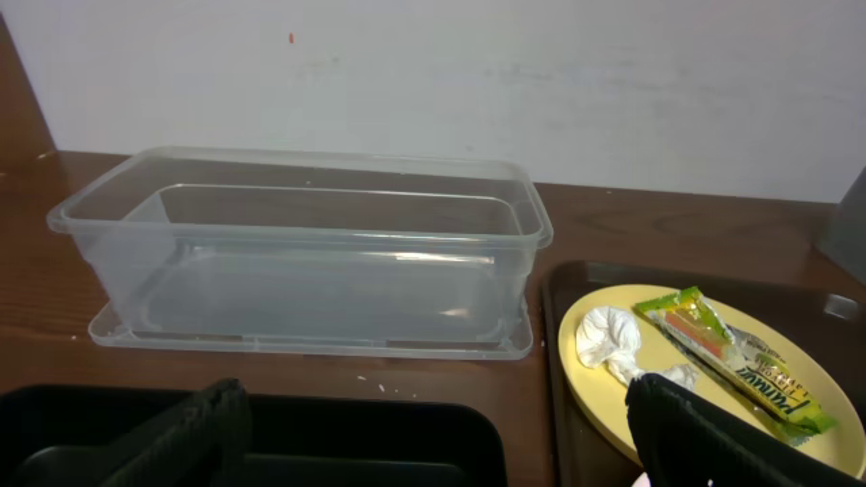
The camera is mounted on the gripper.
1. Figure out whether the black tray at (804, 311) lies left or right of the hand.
right
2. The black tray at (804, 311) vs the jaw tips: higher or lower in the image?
higher
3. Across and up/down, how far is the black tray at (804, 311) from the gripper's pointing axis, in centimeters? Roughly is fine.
33 centimeters to the right / 16 centimeters down
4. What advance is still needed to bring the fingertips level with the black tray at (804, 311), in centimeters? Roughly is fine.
about 26 centimeters
